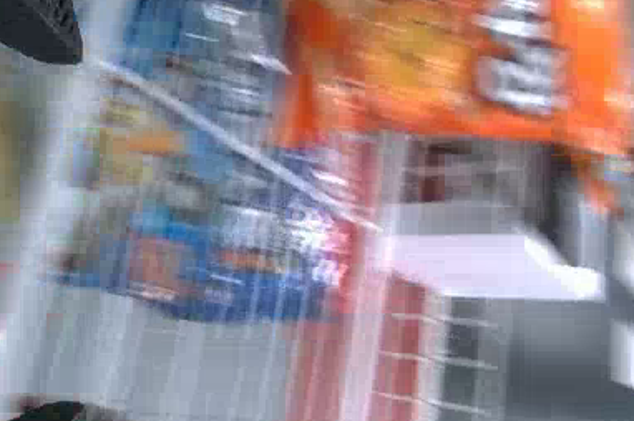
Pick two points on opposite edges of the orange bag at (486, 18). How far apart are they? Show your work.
True span ≈ 21.8 cm
Endpoints: (290, 13), (627, 23)
Span in pixels = √((627 − 290)² + (23 − 13)²) = 337 px
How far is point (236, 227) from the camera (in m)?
0.45
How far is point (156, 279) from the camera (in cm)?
45.7
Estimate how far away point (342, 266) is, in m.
0.48
